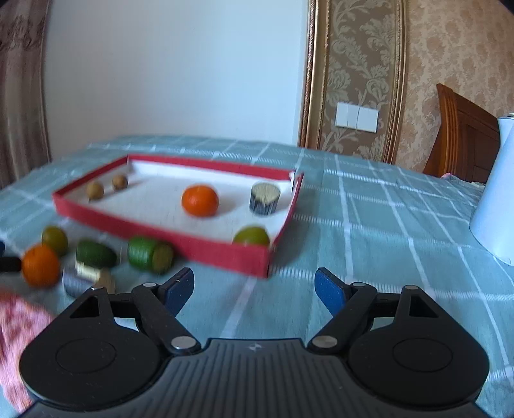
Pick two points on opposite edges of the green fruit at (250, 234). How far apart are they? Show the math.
Real span ≈ 2.9 cm
Endpoints: (236, 234), (268, 236)
Span in pixels = √((268 − 236)² + (236 − 234)²) = 32 px
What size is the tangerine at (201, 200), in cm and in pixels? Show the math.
Real span ≈ 4.6 cm
Endpoints: (181, 200), (218, 200)
Span in pixels = 218 − 181 = 37 px
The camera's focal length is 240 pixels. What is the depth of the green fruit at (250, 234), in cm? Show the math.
Distance = focal length × real span / span in pixels = 240 × 2.9 / 32 = 21.8 cm
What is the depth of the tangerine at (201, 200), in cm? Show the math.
Distance = focal length × real span / span in pixels = 240 × 4.6 / 37 = 29.8 cm
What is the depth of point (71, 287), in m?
0.14
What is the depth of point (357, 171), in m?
0.49
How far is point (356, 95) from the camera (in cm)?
75.1
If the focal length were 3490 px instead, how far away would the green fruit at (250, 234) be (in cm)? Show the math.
Distance = focal length × real span / span in pixels = 3490 × 2.9 / 32 = 316.3 cm
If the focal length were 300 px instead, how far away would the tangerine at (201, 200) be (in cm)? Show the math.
Distance = focal length × real span / span in pixels = 300 × 4.6 / 37 = 37.3 cm
